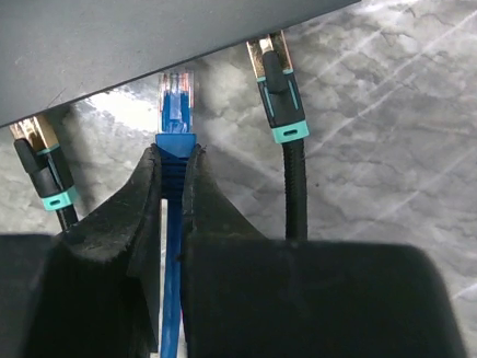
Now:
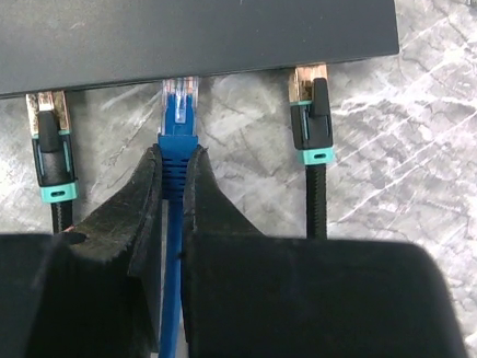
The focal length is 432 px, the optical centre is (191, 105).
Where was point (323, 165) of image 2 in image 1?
moved
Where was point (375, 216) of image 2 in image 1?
[349, 148]
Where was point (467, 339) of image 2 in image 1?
out of view
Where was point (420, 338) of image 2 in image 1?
on the gripper
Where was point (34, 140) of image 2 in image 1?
moved
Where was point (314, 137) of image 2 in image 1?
moved
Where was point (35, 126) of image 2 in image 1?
moved
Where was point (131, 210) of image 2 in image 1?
on the gripper
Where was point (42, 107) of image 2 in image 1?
moved
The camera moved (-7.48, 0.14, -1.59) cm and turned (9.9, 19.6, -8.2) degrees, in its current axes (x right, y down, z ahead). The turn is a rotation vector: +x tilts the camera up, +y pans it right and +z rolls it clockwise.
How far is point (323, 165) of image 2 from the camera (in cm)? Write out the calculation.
In image 1: it moved, so can't triangulate
Depth by eye ≈ 15.3 cm
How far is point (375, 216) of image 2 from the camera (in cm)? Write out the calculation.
In image 1: (349, 148)
Lens distortion: small
Corrected for the turn = (349, 148) rotated by (-9.9, -19.6, 8.2) degrees = (185, 232)
Disparity in x = 185 - 375 = -190 px
Pixels from centre = 185 - 191 = -6 px
Depth = (focal length * move right - pixels from centre * move ahead) / disparity = (432 * (-7.48) - (-6) * (-1.59)) / (-190) = (-3231.36 - 9.54) / (-190) = -3240.9 / (-190) = 17.1 cm
